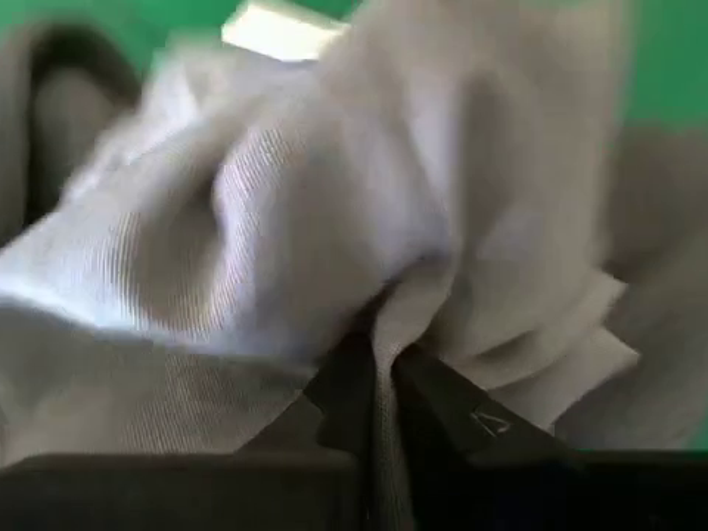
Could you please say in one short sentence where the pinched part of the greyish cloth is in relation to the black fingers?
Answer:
The pinched part of the cloth is between the black fingers.
Give me the range from the camera to the top grey towel at (x=412, y=295). Roughly is fine. Reply in plain English.
Answer:
It's roughly 0.09 metres from the lens.
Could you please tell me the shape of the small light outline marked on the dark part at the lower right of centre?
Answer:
The small outline is roughly triangular.
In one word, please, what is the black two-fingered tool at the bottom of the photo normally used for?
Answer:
Gripping
